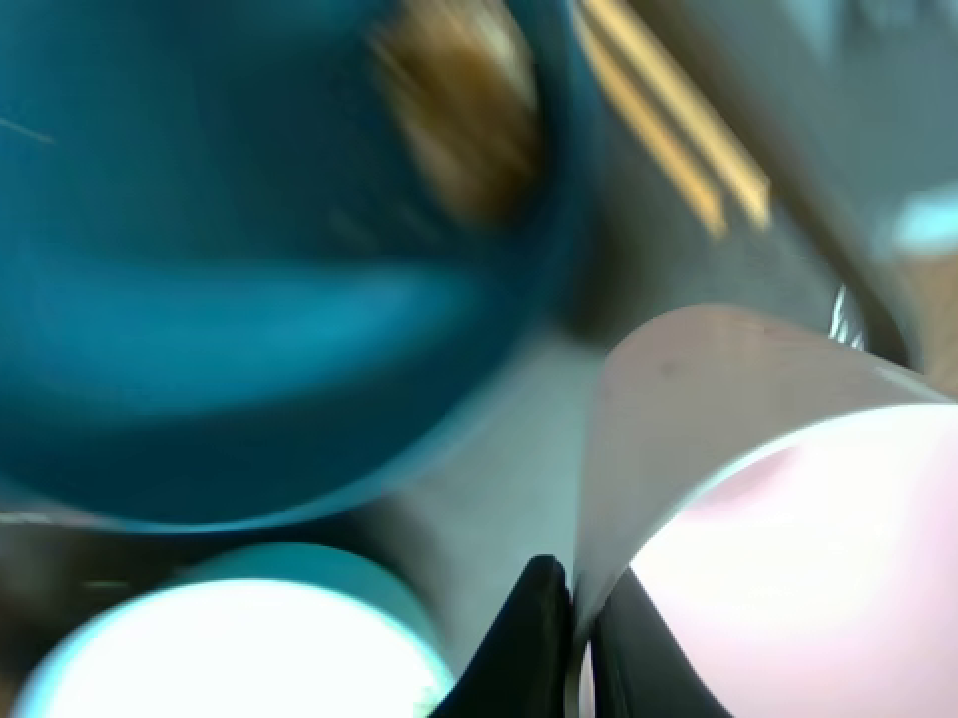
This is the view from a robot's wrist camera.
**In gripper-forward terms, how far away is the blue plate at (224,312) from the tips in mm?**
115 mm.

**Would the gripper have to move left or right to meet the blue plate at (224,312)?**
Left.

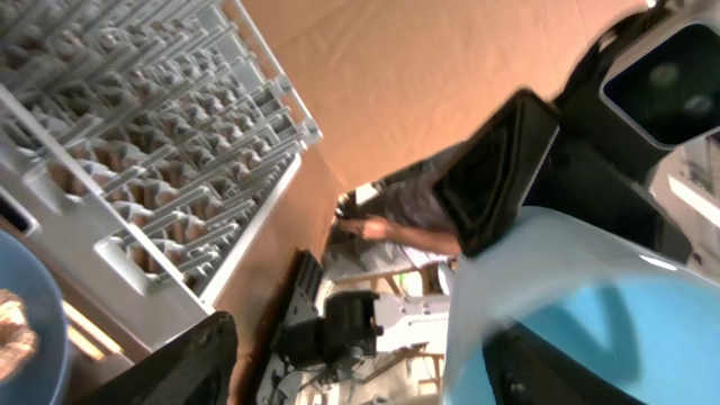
**In gripper-forward terms, how far away is the blue plate at (34,387) from the tips in mm?**
98 mm.

**Would the gripper have to move left or right to meet the blue plate at (34,387)?**
Left.

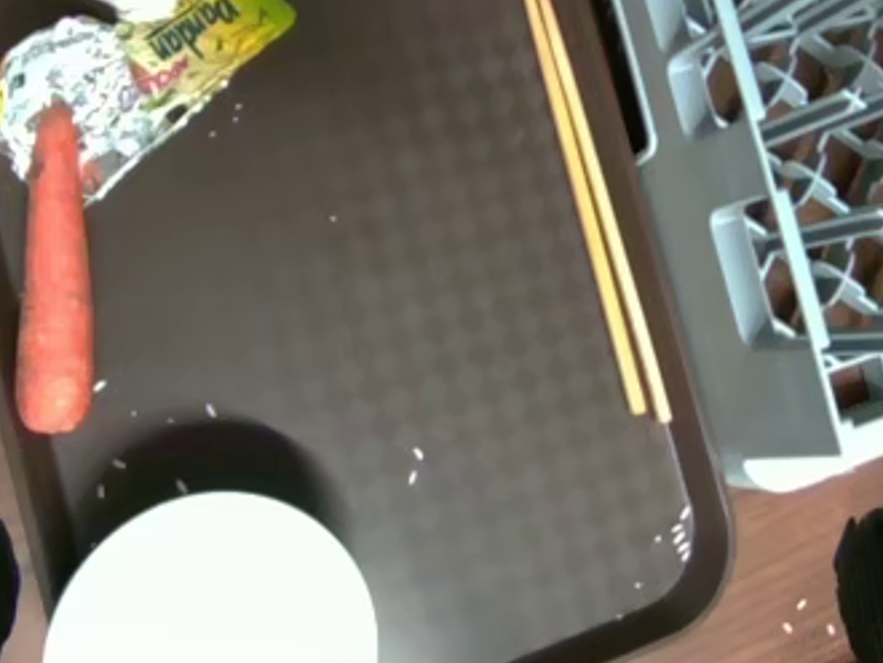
**In gripper-forward terms, how far away is the brown tray at (346,292) from the tips in mm?**
273 mm.

**Would the gripper have to move left or right to meet the white bowl at (215,624)?**
Left.

